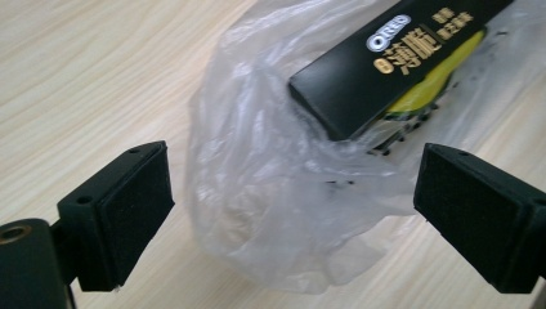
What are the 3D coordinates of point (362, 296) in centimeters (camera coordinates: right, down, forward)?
(5.9, 9.4, 18.4)

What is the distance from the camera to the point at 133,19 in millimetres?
240

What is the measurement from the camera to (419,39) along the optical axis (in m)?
0.191

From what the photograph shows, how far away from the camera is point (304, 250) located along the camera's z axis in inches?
7.44

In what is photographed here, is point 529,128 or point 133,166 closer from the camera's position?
point 133,166

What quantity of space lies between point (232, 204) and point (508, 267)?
15.3cm

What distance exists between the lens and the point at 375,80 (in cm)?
17.9

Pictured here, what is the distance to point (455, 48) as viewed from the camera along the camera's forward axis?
191 millimetres

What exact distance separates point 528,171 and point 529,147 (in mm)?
22

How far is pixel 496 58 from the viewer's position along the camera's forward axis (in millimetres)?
252

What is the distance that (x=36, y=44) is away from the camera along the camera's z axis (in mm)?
227

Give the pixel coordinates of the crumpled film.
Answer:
(283, 213)

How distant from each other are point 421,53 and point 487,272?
0.158m

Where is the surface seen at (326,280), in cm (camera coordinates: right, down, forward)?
(3.5, 8.4, 18.6)

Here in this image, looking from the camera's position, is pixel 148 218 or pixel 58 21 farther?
pixel 58 21

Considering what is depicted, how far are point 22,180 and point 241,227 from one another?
15.6 cm

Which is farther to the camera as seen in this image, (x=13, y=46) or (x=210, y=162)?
(x=13, y=46)

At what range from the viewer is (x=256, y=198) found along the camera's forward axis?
0.194 metres
